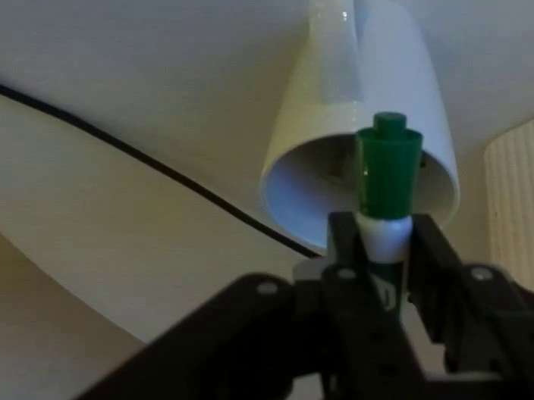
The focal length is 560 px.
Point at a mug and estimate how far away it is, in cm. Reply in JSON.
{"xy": [365, 70], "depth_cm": 23.0}
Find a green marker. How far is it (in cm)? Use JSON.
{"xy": [388, 144], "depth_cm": 14.7}
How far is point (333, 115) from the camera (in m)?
0.213
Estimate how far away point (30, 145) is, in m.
0.402
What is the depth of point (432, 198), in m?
0.246
